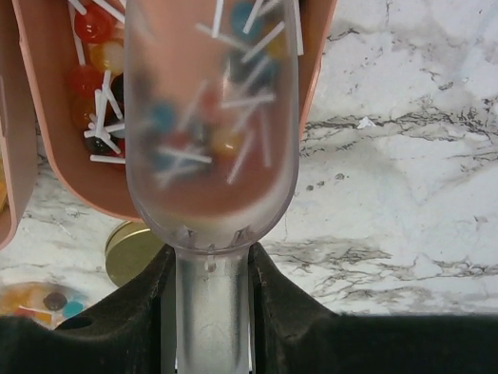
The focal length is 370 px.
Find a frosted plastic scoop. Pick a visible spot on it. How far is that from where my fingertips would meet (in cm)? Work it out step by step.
Where the fingertips would meet: pixel (219, 249), depth ≈ 14.9 cm
Frosted plastic scoop: pixel (213, 88), depth ≈ 12.5 cm
Forward = object depth − fingertip depth = 12.5 − 14.9 = -2.4 cm
Right of the fingertips ≈ -0.1 cm
Down from the fingertips ≈ -5.7 cm
Total distance = √(forward² + right² + down²) = √((-2.4)² + (-0.1)² + (-5.7)²) = 6.2 cm
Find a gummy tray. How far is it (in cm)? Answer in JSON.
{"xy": [42, 9], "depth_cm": 12.5}
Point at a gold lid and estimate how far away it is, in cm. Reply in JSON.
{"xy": [132, 246], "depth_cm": 23.6}
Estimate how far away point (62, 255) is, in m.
0.254
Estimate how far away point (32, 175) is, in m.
0.186
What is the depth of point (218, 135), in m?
0.124
